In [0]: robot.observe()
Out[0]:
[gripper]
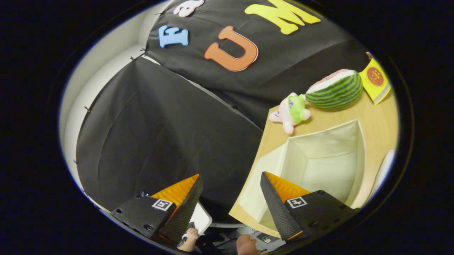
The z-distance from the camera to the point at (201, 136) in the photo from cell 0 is 86.1 centimeters.
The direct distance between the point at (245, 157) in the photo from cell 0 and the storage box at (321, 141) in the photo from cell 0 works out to 81.8 centimeters.
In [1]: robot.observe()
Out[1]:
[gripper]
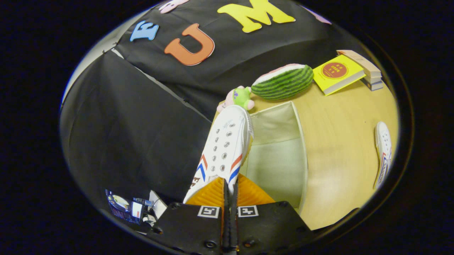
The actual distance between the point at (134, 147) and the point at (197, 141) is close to 57.5 centimeters.
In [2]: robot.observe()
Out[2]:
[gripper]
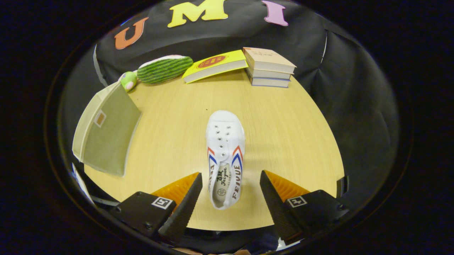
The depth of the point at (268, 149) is 26.1 centimeters.
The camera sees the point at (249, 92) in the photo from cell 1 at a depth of 54.5 centimeters.
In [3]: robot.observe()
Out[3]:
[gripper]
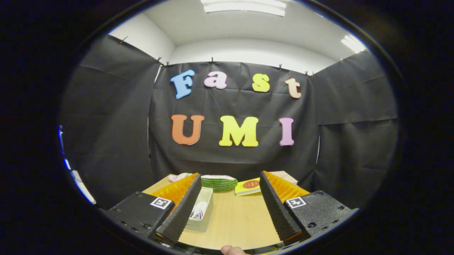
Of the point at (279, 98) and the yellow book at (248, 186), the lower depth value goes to the yellow book at (248, 186).
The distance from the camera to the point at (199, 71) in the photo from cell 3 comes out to 113.3 centimeters.
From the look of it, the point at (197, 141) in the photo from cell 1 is 101.1 centimeters from the camera.
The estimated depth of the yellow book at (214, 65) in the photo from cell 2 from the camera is 37.0 centimeters.
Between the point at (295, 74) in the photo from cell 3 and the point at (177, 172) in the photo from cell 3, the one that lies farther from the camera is the point at (295, 74) in the photo from cell 3.
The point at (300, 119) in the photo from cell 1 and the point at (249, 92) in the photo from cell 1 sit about 29.9 centimeters from each other.
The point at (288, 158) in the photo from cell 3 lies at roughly 102.9 centimeters from the camera.
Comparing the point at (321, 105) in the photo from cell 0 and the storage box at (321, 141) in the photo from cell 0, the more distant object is the point at (321, 105) in the photo from cell 0.
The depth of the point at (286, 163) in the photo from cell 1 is 28.5 centimeters.
